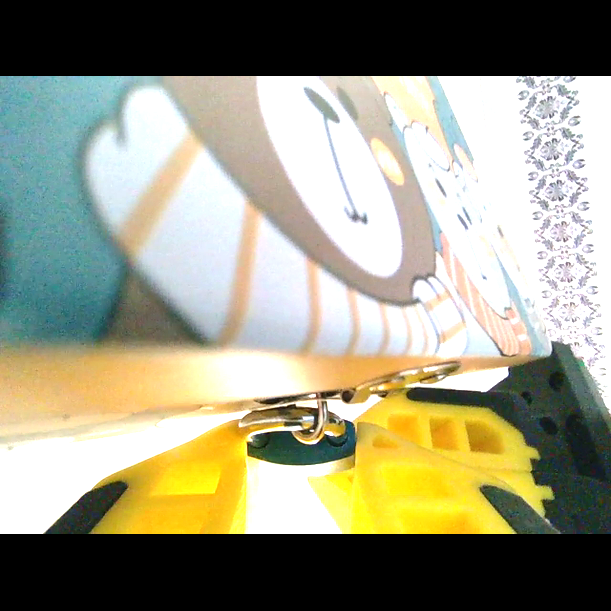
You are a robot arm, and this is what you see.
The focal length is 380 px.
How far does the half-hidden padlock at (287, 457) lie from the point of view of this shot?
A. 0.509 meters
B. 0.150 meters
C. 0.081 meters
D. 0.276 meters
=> C. 0.081 meters
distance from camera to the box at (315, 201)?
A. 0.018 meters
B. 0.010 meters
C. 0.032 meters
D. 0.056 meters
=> D. 0.056 meters
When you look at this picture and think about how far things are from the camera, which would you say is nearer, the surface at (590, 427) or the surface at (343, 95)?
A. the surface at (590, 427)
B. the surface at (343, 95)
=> B. the surface at (343, 95)
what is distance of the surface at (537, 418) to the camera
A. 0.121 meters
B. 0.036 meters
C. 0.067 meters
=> A. 0.121 meters
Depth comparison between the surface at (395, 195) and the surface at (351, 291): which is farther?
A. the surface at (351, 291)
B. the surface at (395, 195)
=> B. the surface at (395, 195)
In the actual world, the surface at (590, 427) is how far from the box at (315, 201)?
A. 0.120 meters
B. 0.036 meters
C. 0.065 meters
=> A. 0.120 meters
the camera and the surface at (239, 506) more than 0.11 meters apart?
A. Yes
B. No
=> B. No
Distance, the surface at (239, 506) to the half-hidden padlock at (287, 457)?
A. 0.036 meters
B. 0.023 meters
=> B. 0.023 meters
